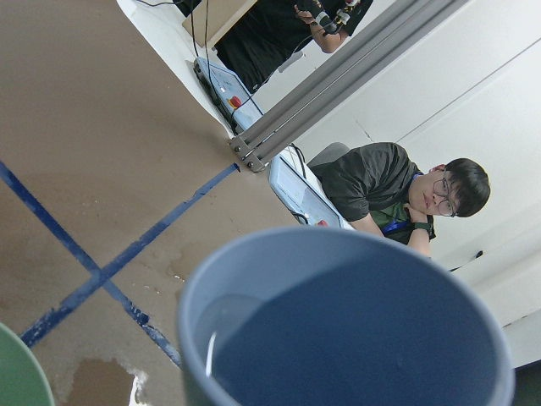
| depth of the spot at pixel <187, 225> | 426 mm |
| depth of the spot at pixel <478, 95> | 2233 mm |
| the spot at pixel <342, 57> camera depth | 554 mm |
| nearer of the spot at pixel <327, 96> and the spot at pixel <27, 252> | the spot at pixel <27, 252> |
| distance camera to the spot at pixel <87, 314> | 272 mm |
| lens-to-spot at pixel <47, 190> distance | 308 mm |
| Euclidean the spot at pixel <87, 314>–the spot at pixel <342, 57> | 461 mm |
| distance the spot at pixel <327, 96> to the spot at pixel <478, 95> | 2047 mm |
